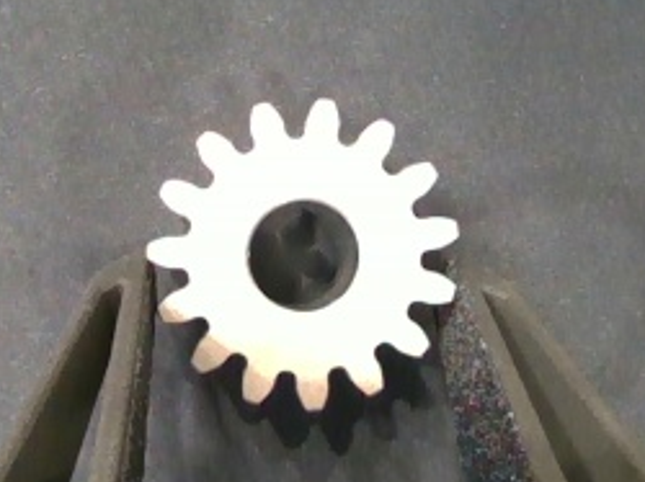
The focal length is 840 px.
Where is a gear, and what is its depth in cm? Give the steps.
Location: (313, 176)
Opposite edges: (203, 134), (378, 344)
Size in the image = √((378 - 203)² + (344 - 134)²) = 273 px
Real size ≈ 3.8 cm
Distance from the camera = focal length · real size / size in the image = 840 · 3.8 / 273 = 11.7 cm
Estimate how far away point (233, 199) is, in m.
0.12
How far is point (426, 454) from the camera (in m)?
0.14
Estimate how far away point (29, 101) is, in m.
0.14
